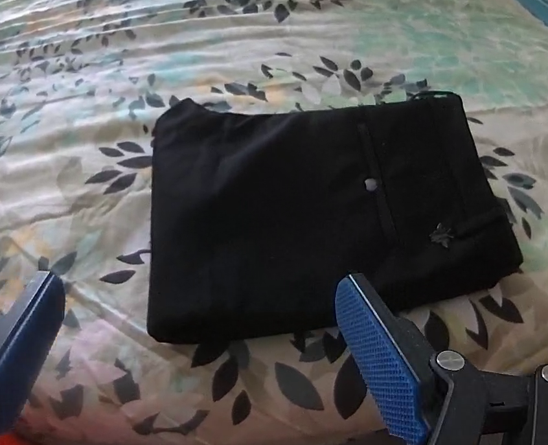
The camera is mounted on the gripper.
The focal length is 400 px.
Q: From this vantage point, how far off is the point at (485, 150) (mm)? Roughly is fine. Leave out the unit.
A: 435
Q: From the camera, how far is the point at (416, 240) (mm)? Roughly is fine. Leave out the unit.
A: 310
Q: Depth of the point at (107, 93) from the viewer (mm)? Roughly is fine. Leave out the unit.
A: 480
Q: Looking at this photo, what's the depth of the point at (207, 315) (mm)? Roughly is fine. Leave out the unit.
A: 284
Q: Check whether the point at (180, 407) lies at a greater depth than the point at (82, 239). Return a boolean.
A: false
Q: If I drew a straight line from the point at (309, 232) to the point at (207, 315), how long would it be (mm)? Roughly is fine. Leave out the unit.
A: 101
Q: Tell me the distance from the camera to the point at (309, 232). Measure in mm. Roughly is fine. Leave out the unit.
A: 316
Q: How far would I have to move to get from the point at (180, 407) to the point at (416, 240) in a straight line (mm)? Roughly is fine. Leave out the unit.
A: 223
